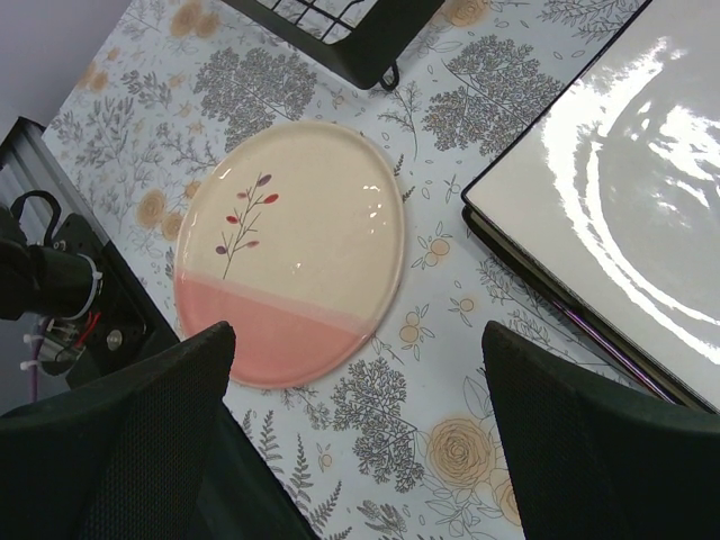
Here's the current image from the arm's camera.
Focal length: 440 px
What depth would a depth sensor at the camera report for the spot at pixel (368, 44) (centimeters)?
about 29.6 centimeters
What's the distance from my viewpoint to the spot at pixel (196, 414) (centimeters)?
about 11.5 centimeters
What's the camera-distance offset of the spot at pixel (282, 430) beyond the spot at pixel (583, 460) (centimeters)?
about 23.4 centimeters
